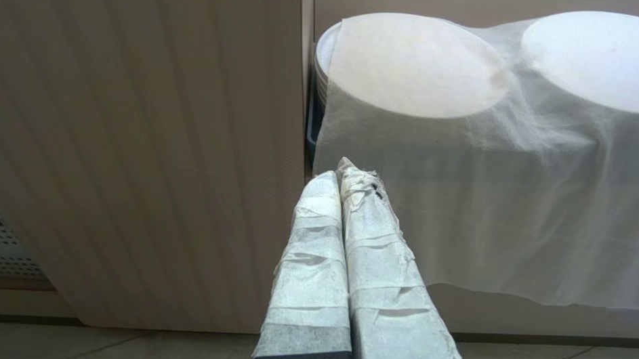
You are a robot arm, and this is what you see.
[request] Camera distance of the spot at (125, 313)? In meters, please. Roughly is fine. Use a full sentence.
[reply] Along the camera's viewing axis, the spot at (125, 313) is 0.69 m out.
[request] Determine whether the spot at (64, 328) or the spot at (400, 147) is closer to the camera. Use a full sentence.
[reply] Of the spot at (64, 328) and the spot at (400, 147), nearest the camera position is the spot at (400, 147).
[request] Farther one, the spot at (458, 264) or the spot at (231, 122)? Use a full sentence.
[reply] Between the spot at (458, 264) and the spot at (231, 122), the greater distance from the camera belongs to the spot at (458, 264).
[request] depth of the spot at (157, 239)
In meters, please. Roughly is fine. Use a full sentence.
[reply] In this image, the depth of the spot at (157, 239) is roughly 0.56 m.
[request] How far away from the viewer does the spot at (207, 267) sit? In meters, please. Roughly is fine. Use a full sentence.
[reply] The range from the camera to the spot at (207, 267) is 0.60 m.
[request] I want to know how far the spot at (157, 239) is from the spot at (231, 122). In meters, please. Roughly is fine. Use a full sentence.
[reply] In the real scene, the spot at (157, 239) and the spot at (231, 122) are separated by 0.23 m, point to point.
